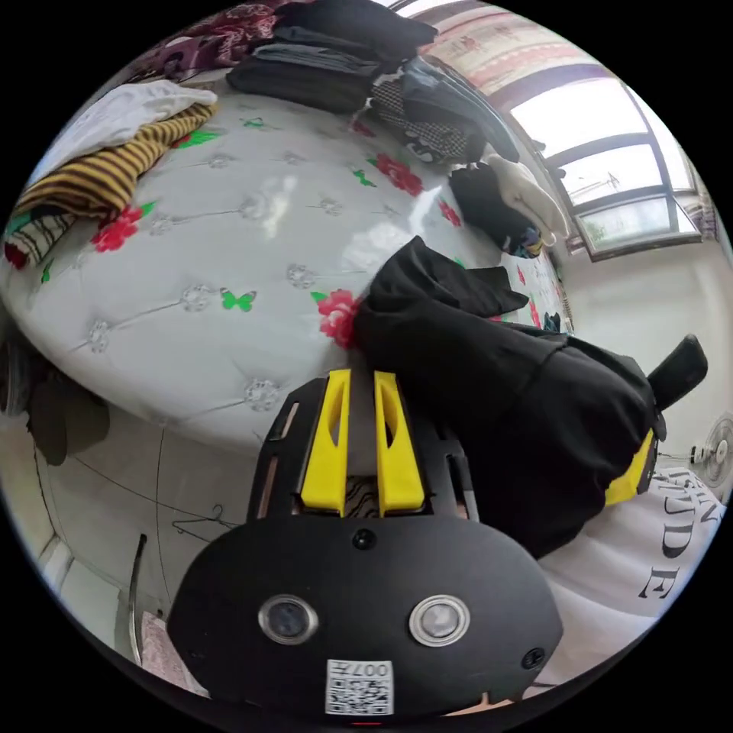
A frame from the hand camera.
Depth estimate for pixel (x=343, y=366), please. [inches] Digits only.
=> 10.1
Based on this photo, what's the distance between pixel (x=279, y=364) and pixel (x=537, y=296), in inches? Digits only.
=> 47.0
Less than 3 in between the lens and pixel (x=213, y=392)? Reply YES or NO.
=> NO.
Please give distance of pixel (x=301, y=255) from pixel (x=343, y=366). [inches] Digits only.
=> 6.0
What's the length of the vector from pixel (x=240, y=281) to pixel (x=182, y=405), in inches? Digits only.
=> 5.6
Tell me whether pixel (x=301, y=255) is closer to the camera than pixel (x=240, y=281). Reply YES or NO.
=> NO.
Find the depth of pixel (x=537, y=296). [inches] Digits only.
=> 33.2
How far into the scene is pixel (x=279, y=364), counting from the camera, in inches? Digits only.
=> 8.5
